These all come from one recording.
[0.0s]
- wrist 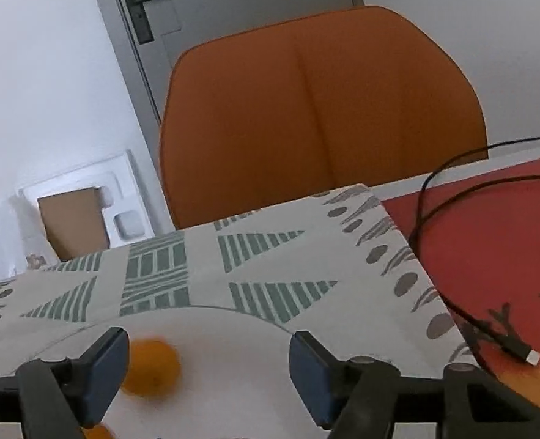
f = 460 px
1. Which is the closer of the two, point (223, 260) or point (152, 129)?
That's point (223, 260).
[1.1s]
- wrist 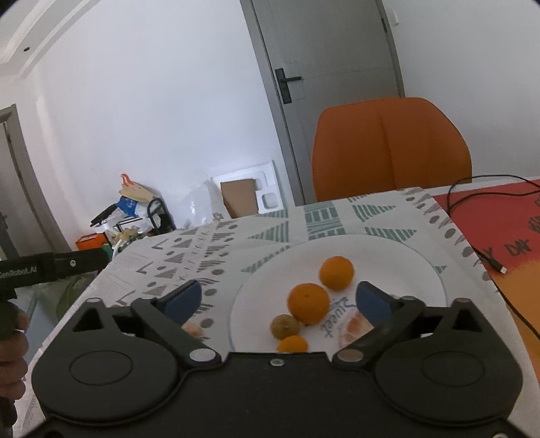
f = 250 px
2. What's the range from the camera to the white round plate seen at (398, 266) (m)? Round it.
Its depth is about 0.25 m.
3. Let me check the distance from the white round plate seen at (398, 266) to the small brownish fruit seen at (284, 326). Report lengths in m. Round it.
I'd say 0.14 m.
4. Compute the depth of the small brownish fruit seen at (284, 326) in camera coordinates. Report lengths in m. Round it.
0.22 m.
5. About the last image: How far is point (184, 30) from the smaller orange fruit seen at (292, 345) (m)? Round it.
Close to 1.89 m.
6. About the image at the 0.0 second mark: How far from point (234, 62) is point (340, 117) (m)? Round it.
Roughly 0.18 m in a straight line.
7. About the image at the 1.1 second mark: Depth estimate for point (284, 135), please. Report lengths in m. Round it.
The depth is 1.58 m.
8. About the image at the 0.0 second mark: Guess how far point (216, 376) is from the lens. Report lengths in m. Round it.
It's 0.23 m away.
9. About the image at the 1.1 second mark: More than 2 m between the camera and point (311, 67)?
no
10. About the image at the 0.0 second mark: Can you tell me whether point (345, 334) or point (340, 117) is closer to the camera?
That's point (345, 334).
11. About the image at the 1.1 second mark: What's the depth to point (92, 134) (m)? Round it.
It's 1.65 m away.
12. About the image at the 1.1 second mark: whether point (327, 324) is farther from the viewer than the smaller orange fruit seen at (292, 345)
yes
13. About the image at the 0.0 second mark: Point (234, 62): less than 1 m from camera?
yes
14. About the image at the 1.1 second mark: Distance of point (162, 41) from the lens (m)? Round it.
Roughly 1.29 m.
